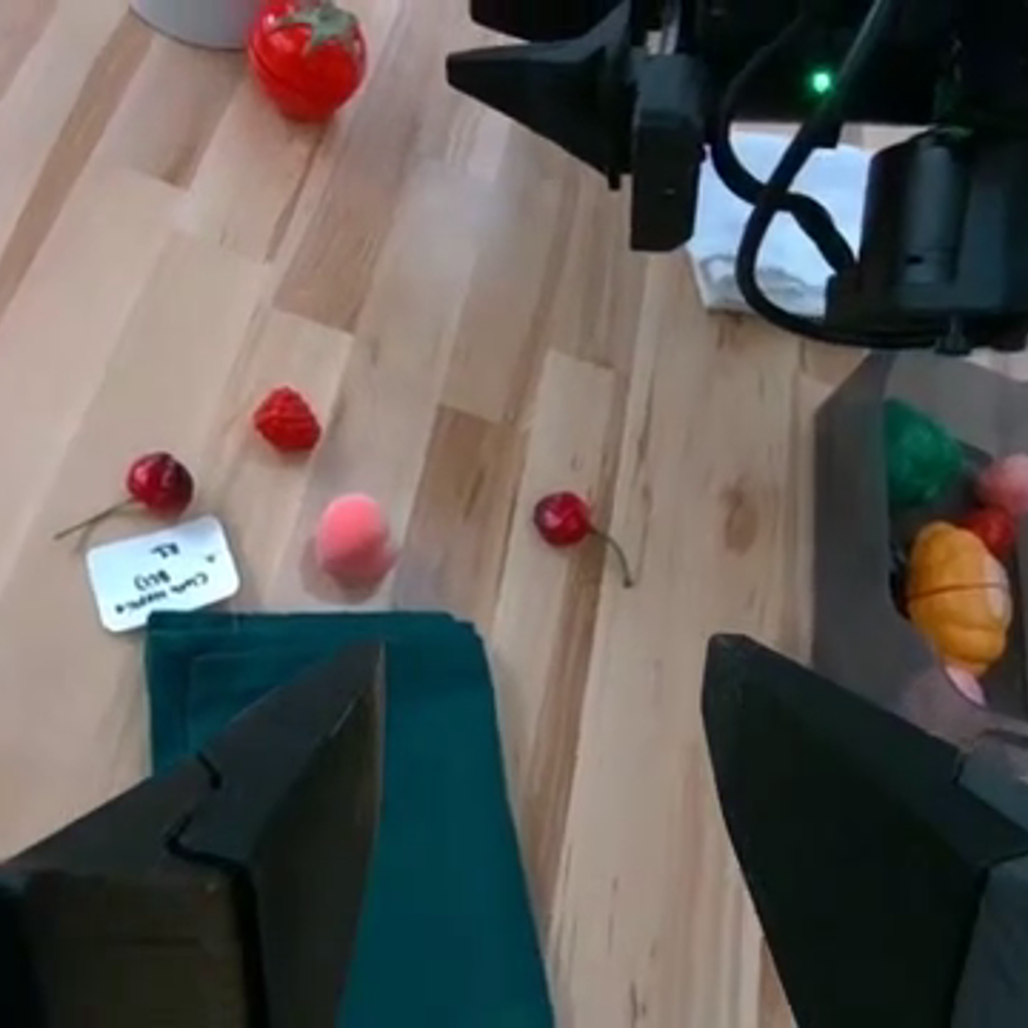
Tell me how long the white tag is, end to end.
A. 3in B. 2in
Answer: B
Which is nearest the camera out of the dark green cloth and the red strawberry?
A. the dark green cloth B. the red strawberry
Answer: A
